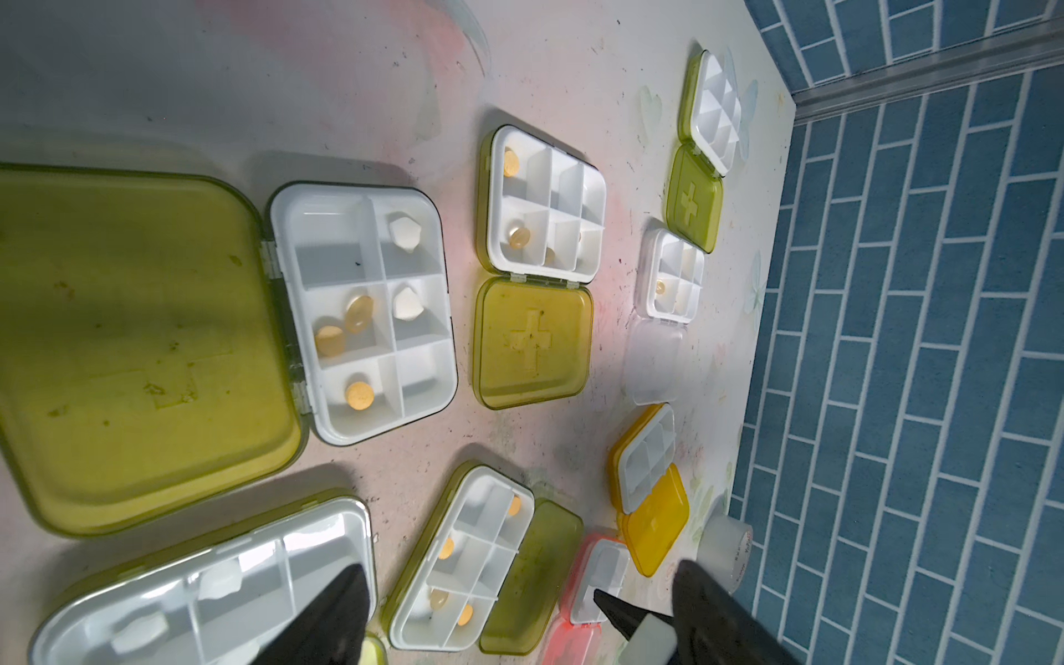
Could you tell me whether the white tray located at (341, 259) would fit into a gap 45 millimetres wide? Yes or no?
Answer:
no
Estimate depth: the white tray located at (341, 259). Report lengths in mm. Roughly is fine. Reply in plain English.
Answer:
Judging by eye, the white tray located at (341, 259) is 141 millimetres from the camera.
